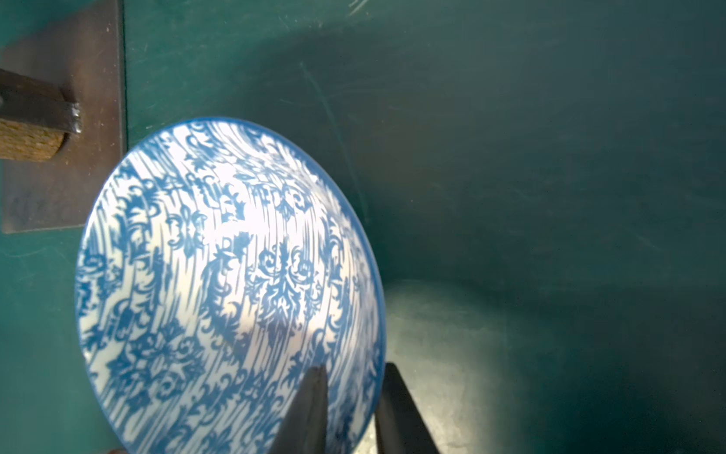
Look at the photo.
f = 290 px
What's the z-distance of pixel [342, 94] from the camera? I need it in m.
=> 0.142 metres
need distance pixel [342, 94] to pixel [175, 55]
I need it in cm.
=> 11.6 centimetres
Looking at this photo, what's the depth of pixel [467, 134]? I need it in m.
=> 0.127 metres
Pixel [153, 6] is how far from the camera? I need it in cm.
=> 17.6 centimetres
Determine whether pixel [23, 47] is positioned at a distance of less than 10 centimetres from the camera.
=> no
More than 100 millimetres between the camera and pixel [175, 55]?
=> yes
